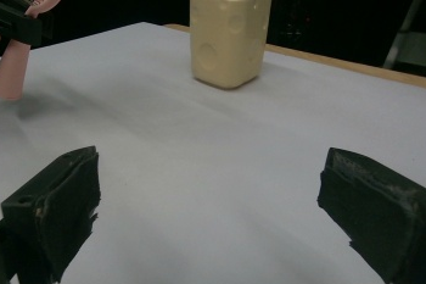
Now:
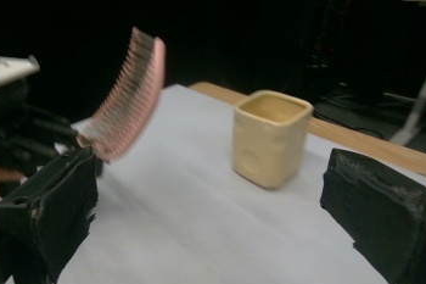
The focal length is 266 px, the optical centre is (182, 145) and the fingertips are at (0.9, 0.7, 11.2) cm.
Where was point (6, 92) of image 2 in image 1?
out of view
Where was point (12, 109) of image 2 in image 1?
out of view
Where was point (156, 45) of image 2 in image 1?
out of view
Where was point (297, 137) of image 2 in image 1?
[255, 23]
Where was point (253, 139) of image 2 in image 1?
[210, 27]
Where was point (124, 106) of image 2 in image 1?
out of view
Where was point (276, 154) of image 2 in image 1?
[234, 38]
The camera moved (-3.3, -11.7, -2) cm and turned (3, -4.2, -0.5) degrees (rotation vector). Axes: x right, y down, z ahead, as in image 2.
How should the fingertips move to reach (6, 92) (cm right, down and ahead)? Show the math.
In image 1: out of view, so can't triangulate
Depth ≈ 25.5 cm
Right of the camera ≈ -17.0 cm
Down from the camera ≈ -5.2 cm
Offset = (right, down, depth) − fingertips = (-17.0, -5.2, 25.5) − (0.9, 0.7, 11.2) = (-17.9, -5.9, 14.3) cm
Between the fingers? no
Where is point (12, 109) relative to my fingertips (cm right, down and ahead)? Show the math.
In image 1: out of view, so can't triangulate
Depth ≈ 26.9 cm
Right of the camera ≈ -17.3 cm
Down from the camera ≈ -3.8 cm
Offset = (right, down, depth) − fingertips = (-17.3, -3.8, 26.9) − (0.9, 0.7, 11.2) = (-18.2, -4.5, 15.7) cm
Between the fingers? no
